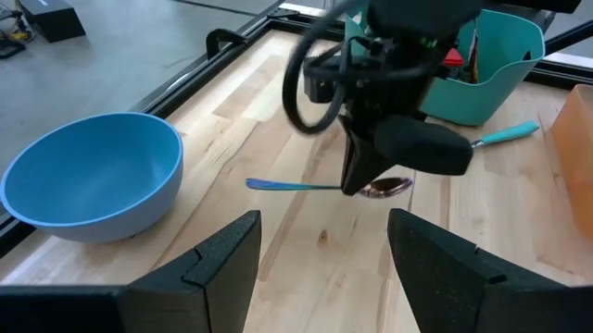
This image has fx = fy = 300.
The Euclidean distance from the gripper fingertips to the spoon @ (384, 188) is twenty-five centimetres.
